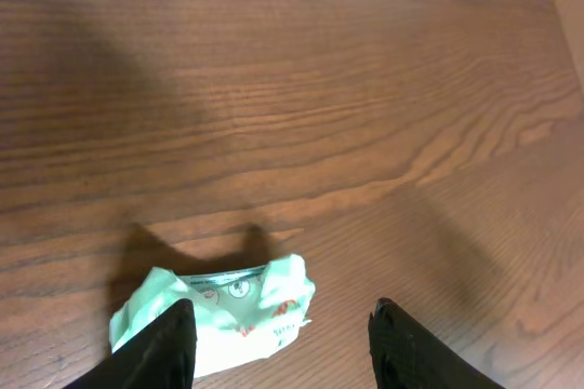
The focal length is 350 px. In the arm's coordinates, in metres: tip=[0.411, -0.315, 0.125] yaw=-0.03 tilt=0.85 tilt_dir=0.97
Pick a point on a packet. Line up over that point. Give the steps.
Packet: pixel (214, 313)
Spot straight below the gripper: (160, 295)
Error right in the image ≈ 0.015 m
Error up in the image ≈ -0.007 m
Image right, in the arm's axes = (cos(yaw), sin(yaw)) = (cos(-0.03), sin(-0.03)) = (1.000, -0.030)
Image up, in the arm's axes = (-sin(yaw), cos(yaw)) = (0.030, 1.000)
Move = error right × image right + error up × image up = 0.015 × (1.000, -0.030) + (-0.007) × (0.030, 1.000) = (0.015, -0.007) m
Goal = tip + move = (0.411, -0.315) + (0.015, -0.007) = (0.426, -0.322) m
Length of the move = √(0.015² + (-0.007)²) = 0.017 m
Lined up before moving (within 0.02 m)? 0.017 < 0.02, so yes
